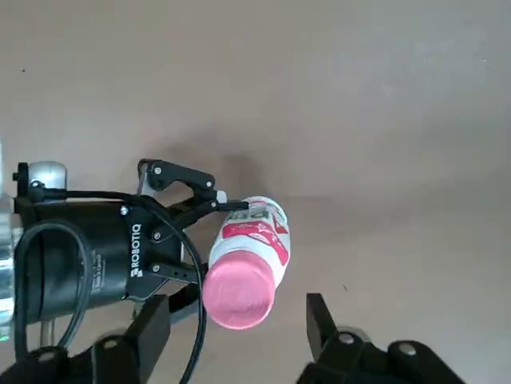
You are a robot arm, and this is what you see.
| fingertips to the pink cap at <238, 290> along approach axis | 0.5 inches |
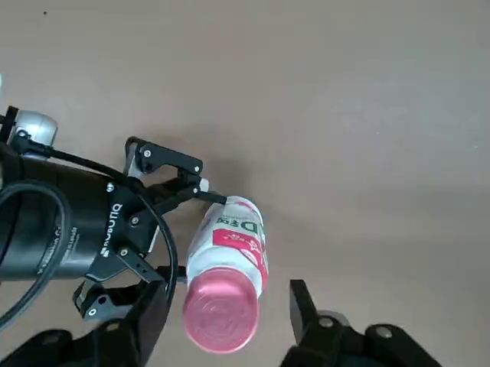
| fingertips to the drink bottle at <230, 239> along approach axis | 1.4 inches |
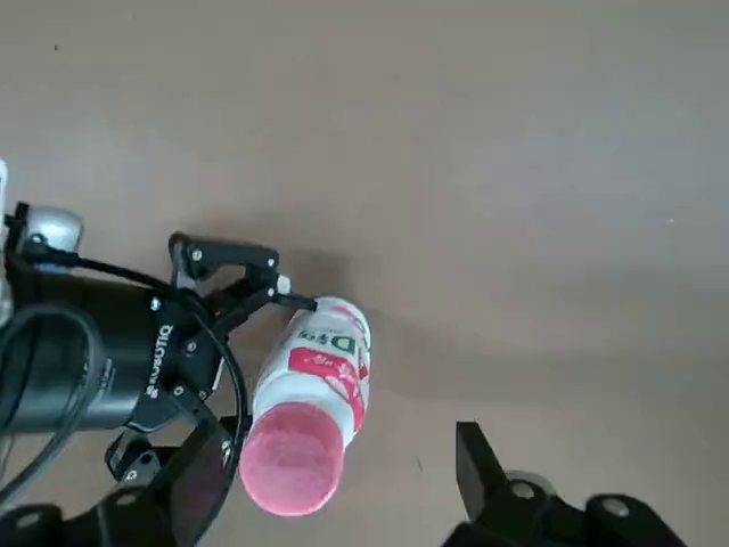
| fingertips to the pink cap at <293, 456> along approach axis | 0.6 inches |
